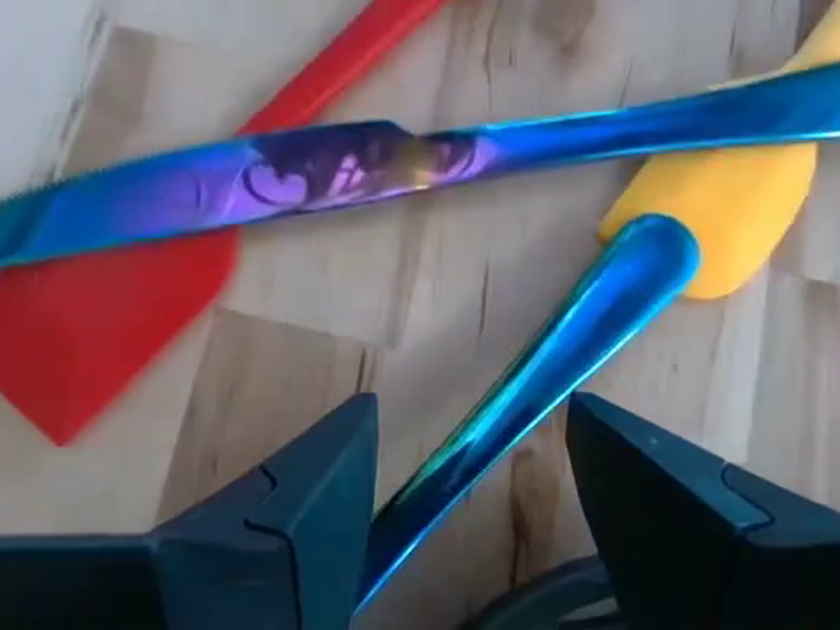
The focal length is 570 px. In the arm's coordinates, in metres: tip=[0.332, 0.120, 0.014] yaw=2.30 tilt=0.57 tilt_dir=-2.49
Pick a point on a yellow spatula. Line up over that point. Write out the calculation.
Yellow spatula: at (734, 191)
Spot straight below the gripper: (473, 415)
Gap right in the image ~ 0.067 m
Gap up in the image ~ 0.055 m
Image right, in the arm's axes = (cos(yaw), sin(yaw)) = (cos(2.30), sin(2.30)) = (-0.666, 0.746)
Image up, in the arm's axes = (-sin(yaw), cos(yaw)) = (-0.746, -0.666)
Move = gap right * image right + gap up * image up = 0.067 * (-0.666, 0.746) + 0.055 * (-0.746, -0.666) = (-0.086, 0.013) m
Goal = tip + move = (0.332, 0.120) + (-0.086, 0.013) = (0.246, 0.133) m
Distance to move = sqrt((-0.086)**2 + 0.013**2) = 0.087 m
Lined up before moving (within 0.02 m)? 0.087 >= 0.02, so no
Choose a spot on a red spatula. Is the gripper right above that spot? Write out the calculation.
Red spatula: at (79, 315)
Spot straight below the gripper: (473, 415)
Gap right in the image ~ -0.085 m
Gap up in the image ~ 0.020 m
Image right, in the arm's axes = (cos(yaw), sin(yaw)) = (cos(2.30), sin(2.30)) = (-0.666, 0.746)
Image up, in the arm's axes = (-sin(yaw), cos(yaw)) = (-0.746, -0.666)
Move = gap right * image right + gap up * image up = -0.085 * (-0.666, 0.746) + 0.020 * (-0.746, -0.666) = (0.042, -0.077) m
Goal = tip + move = (0.332, 0.120) + (0.042, -0.077) = (0.374, 0.043) m
Distance to move = sqrt(0.042**2 + (-0.077)**2) = 0.088 m
Lined up (within 0.02 m)? 0.088 >= 0.02, so no
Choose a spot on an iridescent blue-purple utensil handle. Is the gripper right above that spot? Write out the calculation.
Iridescent blue-purple utensil handle: at (259, 177)
Spot straight below the gripper: (473, 415)
Gap right in the image ~ -0.048 m
Gap up in the image ~ 0.053 m
Image right, in the arm's axes = (cos(yaw), sin(yaw)) = (cos(2.30), sin(2.30)) = (-0.666, 0.746)
Image up, in the arm's axes = (-sin(yaw), cos(yaw)) = (-0.746, -0.666)
Move = gap right * image right + gap up * image up = -0.048 * (-0.666, 0.746) + 0.053 * (-0.746, -0.666) = (-0.008, -0.071) m
Goal = tip + move = (0.332, 0.120) + (-0.008, -0.071) = (0.324, 0.049) m
Distance to move = sqrt((-0.008)**2 + (-0.071)**2) = 0.071 m
Lined up (within 0.02 m)? 0.071 >= 0.02, so no
